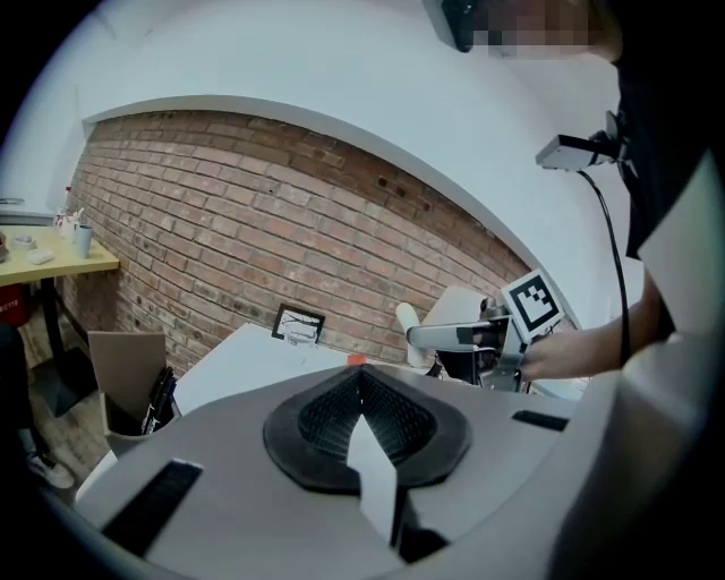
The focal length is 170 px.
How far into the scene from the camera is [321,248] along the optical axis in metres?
0.540

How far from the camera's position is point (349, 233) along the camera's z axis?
21.81 inches

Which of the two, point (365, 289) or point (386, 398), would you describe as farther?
point (365, 289)

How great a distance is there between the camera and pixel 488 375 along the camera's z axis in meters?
0.164

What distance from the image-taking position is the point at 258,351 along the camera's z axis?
394 mm

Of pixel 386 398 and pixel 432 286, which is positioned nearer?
pixel 386 398

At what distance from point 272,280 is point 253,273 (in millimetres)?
69

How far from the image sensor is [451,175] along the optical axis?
45.6 cm

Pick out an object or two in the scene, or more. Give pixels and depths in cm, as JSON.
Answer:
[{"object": "framed card", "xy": [298, 325], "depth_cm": 52.8}]

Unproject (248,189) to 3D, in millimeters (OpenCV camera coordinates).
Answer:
(-376, -326, 460)

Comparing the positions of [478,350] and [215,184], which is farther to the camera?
[215,184]

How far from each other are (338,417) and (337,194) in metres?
0.594

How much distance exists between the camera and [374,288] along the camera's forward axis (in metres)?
0.597

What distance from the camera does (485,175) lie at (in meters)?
0.487

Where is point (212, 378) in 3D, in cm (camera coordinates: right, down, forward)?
(-28.2, 17.2, 23.8)

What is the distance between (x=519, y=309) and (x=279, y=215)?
0.616m

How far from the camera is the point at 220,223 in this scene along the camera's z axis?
0.453 metres

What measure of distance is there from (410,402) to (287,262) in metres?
0.543
